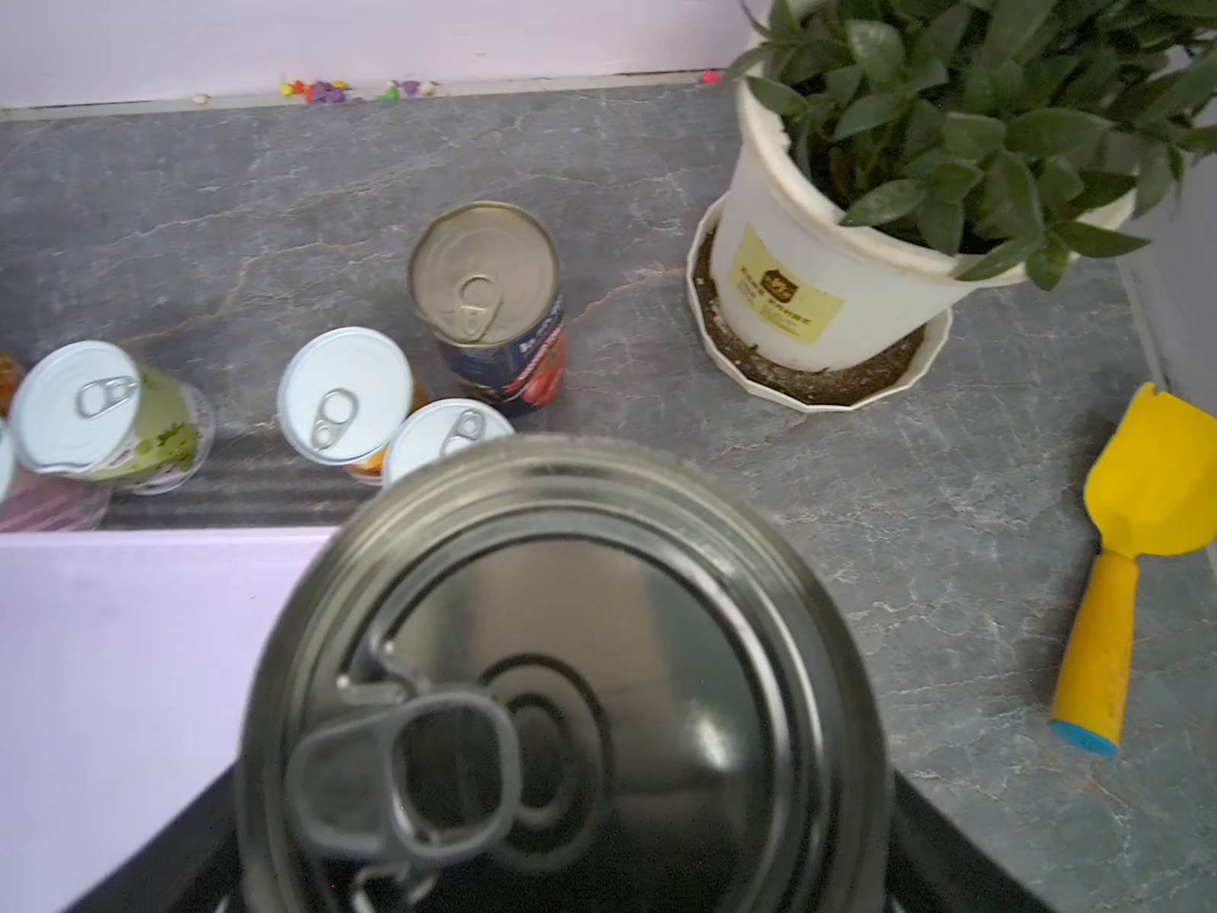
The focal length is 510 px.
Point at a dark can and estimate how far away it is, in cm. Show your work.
Position in the image: (484, 258)
Endpoints: (418, 314), (562, 304)
Size in the image = sqrt((562 - 418)^2 + (314 - 304)^2) = 144 px
Physical size ≈ 6.9 cm
Distance = focal length * physical size / size in the image = 510 * 6.9 / 144 = 24.4 cm
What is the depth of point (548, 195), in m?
0.38
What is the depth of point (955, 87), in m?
0.18
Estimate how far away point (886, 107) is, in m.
0.19
